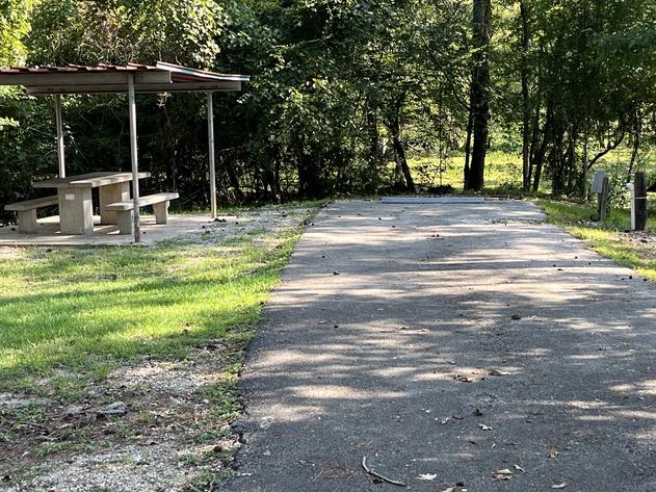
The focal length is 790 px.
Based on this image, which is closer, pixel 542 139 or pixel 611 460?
pixel 611 460

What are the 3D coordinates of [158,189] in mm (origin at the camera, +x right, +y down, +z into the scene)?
(-3544, -1174, 16499)

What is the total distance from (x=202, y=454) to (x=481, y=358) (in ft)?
6.29

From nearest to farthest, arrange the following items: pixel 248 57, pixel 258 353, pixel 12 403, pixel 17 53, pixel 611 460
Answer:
pixel 611 460 → pixel 12 403 → pixel 258 353 → pixel 17 53 → pixel 248 57

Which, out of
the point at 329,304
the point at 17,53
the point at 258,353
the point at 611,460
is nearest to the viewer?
the point at 611,460

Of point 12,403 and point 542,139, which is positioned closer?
point 12,403

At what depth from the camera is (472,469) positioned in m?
3.10

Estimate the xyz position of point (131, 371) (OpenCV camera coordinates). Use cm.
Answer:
(-110, 70, 443)

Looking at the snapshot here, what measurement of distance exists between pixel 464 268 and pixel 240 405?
4.03 meters

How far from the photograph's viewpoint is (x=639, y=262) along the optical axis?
305 inches

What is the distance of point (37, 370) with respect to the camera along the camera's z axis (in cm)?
444

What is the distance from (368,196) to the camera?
1577 centimetres

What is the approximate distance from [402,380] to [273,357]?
82 cm

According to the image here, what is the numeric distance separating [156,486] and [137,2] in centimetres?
1301

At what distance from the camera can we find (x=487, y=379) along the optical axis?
4.19 m

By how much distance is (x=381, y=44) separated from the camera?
1580cm

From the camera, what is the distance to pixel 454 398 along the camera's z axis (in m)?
3.90

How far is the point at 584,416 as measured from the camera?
366 centimetres

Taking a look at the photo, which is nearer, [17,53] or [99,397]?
[99,397]

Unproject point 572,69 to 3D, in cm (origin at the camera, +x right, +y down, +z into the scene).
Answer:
(458, -332, 1484)

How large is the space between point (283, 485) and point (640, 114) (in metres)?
15.4

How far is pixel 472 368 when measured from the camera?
4.38m

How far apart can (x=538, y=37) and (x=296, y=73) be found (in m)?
5.04
